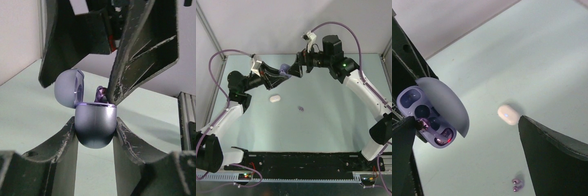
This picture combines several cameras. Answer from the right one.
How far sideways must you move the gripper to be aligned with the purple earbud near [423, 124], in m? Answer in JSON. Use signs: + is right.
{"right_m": -0.037}

